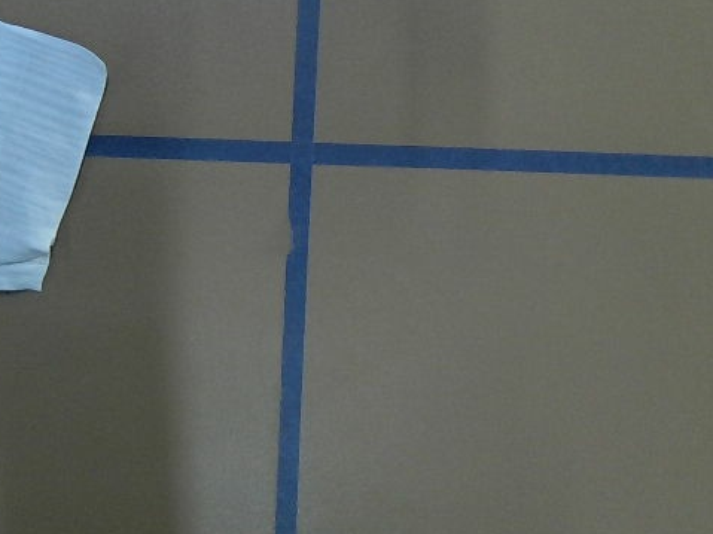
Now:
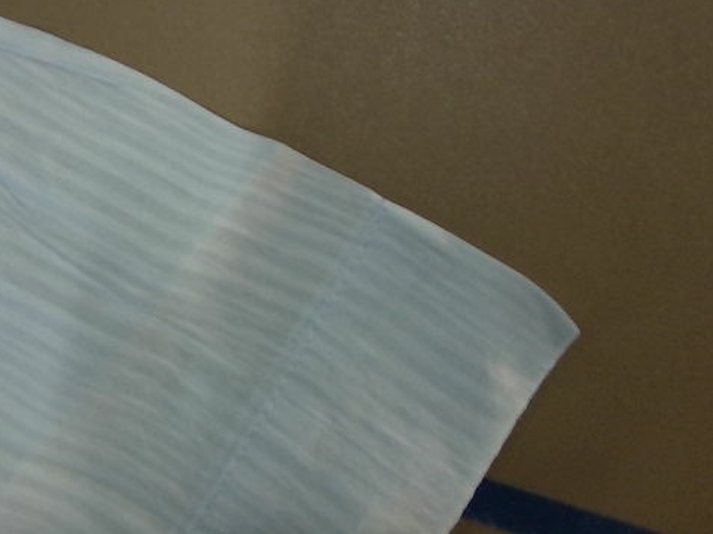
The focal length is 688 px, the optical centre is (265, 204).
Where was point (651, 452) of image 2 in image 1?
[158, 115]
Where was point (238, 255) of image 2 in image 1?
out of view
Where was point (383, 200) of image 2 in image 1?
[5, 24]
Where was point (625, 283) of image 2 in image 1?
[129, 38]
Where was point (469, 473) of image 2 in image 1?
[78, 146]
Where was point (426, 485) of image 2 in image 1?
[56, 155]
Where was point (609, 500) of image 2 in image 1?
[143, 142]
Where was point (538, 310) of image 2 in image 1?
[92, 61]
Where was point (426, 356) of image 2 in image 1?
[45, 96]
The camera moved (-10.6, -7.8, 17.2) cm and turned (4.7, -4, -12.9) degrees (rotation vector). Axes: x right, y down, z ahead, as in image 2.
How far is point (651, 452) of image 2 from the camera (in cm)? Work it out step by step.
Same point in image 1: (158, 115)
Lens distortion: small
With the camera's turn undone = (158, 115) rotated by (-4.7, 4, 12.9) degrees = (223, 156)
Parallax in x = 223 - 651 = -428 px
Pixels from centre = 223 - 265 = -42 px
Depth = (focal length * move right - pixels from centre * move ahead) / parallax = (688 * (-10.6) - (-42) * 17.2) / (-428) = (-7292.8 - (-722.4)) / (-428) = -6570.4 / (-428) = 15.4 cm
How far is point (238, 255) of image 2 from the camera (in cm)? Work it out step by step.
Same point in image 1: out of view, so can't triangulate
Estimated depth: about 16.1 cm
